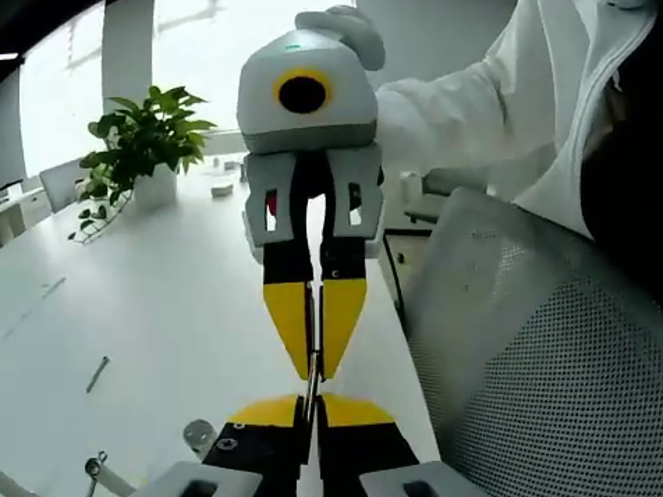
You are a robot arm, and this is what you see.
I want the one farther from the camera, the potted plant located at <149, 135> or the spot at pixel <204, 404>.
the potted plant located at <149, 135>

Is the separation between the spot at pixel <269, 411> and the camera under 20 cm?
yes

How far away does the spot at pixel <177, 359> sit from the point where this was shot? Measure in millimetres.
about 255 mm

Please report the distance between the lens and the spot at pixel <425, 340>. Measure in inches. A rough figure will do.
about 12 in

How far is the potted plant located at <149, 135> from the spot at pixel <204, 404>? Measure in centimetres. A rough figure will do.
about 72 cm

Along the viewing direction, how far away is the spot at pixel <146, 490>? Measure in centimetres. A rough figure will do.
about 4 cm

